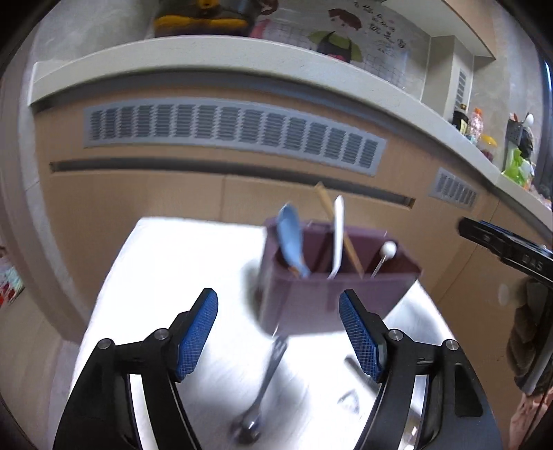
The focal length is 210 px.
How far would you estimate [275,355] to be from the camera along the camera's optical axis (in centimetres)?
20.6

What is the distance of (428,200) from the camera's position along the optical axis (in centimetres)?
45.0

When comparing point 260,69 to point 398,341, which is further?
point 260,69

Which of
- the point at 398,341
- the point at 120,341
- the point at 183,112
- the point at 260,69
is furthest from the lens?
the point at 183,112

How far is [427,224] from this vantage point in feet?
1.625

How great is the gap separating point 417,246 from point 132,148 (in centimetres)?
74.5

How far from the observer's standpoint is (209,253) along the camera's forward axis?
0.322 meters

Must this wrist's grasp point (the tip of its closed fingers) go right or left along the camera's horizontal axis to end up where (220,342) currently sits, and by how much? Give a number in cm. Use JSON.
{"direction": "left", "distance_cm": 6.1}

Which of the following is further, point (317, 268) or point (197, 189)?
point (197, 189)

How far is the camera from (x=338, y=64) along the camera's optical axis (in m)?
0.247

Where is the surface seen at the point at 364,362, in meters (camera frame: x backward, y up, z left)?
(-0.073, -0.055, -0.037)

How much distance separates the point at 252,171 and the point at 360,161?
0.207m

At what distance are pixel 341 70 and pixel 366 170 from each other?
0.660 ft

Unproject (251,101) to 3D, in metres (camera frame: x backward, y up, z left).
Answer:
(-0.290, 0.211, 0.042)

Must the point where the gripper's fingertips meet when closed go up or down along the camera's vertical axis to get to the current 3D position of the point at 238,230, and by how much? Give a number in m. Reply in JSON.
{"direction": "up", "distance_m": 0.041}

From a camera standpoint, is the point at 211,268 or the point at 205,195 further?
the point at 205,195

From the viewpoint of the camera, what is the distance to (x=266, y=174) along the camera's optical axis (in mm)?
375

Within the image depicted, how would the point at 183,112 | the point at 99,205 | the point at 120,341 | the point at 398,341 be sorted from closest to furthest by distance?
the point at 398,341, the point at 120,341, the point at 183,112, the point at 99,205

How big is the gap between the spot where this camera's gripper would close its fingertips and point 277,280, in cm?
4.7

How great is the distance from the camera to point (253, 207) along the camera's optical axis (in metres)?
0.400

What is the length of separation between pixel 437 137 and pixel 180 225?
562 millimetres

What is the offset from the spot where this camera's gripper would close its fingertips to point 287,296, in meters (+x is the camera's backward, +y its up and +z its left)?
(-0.054, -0.021, -0.009)

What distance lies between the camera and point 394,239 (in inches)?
10.52

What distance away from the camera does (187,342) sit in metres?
0.071

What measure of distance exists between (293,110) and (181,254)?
0.292 m

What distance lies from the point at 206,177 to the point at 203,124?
0.095m

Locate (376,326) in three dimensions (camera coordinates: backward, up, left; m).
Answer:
(-0.078, -0.040, -0.043)
